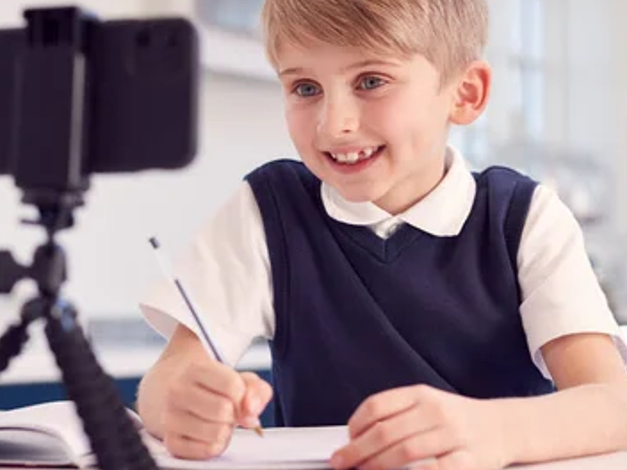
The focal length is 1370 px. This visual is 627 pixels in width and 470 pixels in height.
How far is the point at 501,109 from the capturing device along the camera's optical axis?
5.11m

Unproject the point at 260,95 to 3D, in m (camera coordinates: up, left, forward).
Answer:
(0.38, 0.14, 3.74)

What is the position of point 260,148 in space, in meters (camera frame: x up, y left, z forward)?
(0.24, 0.14, 3.76)

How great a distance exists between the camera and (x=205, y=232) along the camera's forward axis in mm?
1403

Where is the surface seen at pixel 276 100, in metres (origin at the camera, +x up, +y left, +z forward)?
(0.37, 0.10, 3.81)

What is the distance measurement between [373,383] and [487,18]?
375mm

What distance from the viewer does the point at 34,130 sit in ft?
2.01

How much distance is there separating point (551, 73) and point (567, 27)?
205mm

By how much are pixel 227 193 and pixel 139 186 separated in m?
0.31

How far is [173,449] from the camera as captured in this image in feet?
3.09

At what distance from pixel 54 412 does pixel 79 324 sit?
1.27ft

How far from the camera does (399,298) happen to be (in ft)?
4.40

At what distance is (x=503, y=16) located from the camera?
515 cm

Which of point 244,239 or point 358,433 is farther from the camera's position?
point 244,239

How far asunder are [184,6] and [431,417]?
2.59 metres

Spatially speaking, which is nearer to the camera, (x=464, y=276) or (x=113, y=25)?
(x=113, y=25)

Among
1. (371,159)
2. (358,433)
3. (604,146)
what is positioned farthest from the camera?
(604,146)

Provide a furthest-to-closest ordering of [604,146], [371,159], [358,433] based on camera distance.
[604,146]
[371,159]
[358,433]

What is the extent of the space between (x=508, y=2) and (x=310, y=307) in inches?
158

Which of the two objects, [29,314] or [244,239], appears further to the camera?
[244,239]

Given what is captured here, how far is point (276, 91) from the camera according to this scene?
3804 millimetres

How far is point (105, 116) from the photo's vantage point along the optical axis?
2.04 ft

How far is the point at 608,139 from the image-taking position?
550 cm
